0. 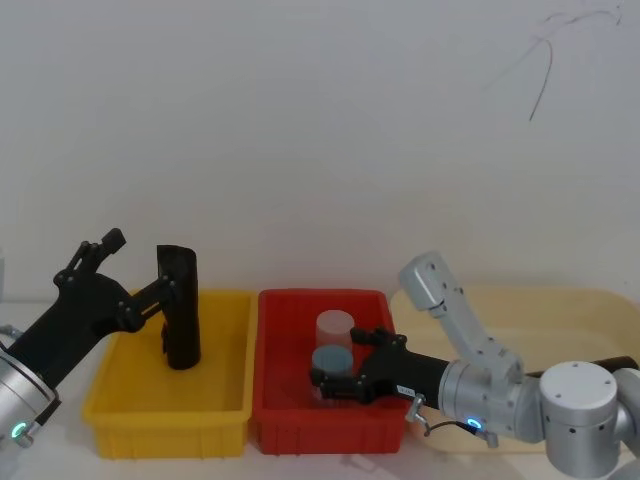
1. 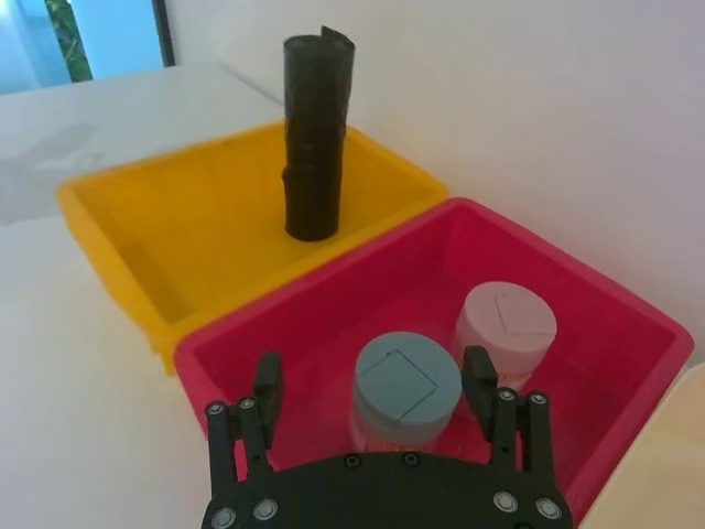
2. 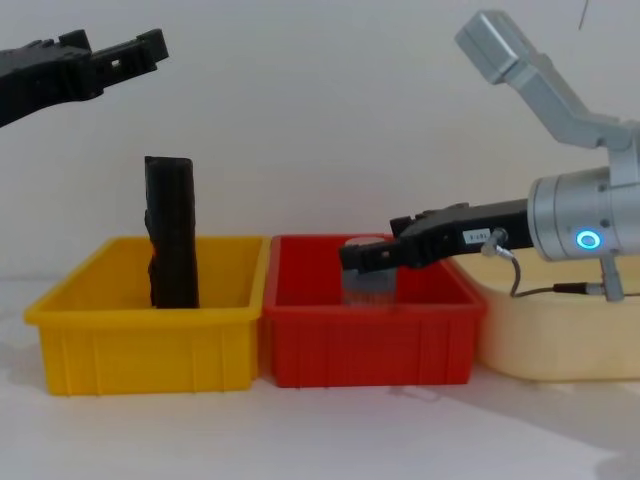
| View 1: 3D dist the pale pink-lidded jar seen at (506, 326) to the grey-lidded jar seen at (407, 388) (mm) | 69 |
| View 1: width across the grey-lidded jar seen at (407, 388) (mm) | 47 |
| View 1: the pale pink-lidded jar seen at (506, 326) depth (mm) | 228 |
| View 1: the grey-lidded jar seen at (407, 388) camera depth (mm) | 195 |
